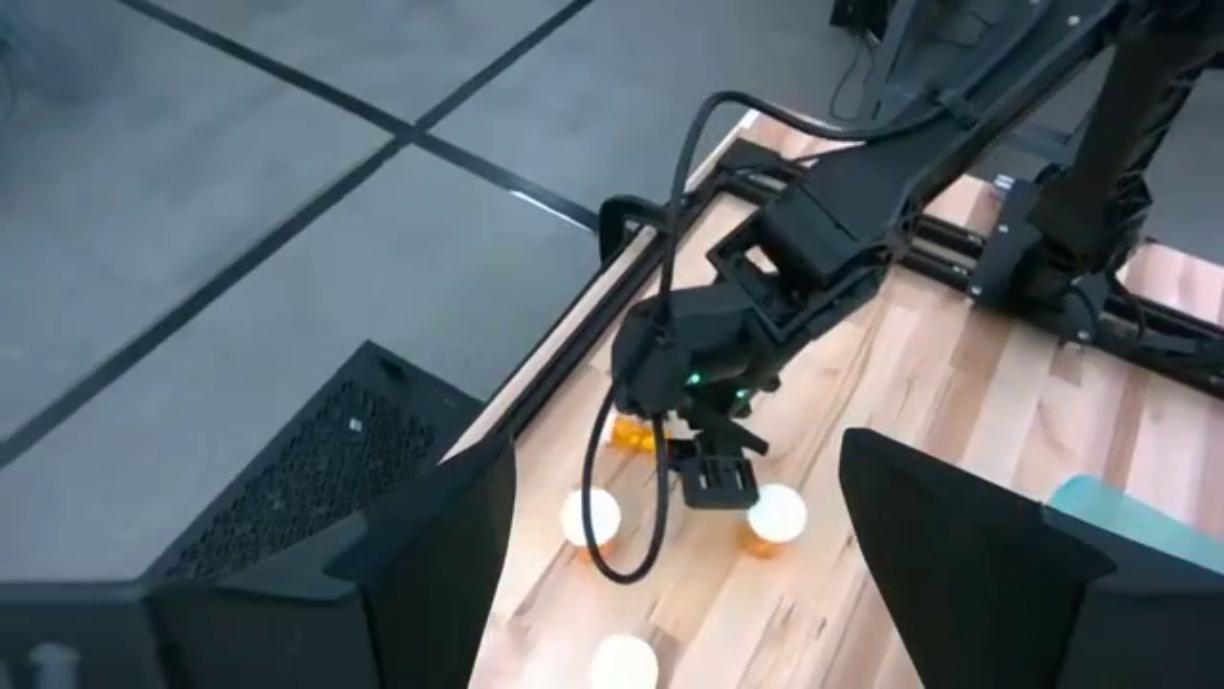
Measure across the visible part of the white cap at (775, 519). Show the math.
True size ≈ 4.4 cm
Endpoints: (767, 538), (791, 488)
Apparent size = √((791 - 767)² + (538 - 488)²) = 55 px
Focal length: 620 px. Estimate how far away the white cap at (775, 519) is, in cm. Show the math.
Distance = focal length · true size / apparent size = 620 · 4.4 / 55 = 49.6 cm
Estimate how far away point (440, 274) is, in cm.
179.2
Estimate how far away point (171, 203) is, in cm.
195.6
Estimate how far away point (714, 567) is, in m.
0.52
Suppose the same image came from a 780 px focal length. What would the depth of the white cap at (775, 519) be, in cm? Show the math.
Distance = focal length · true size / apparent size = 780 · 4.4 / 55 = 62.4 cm
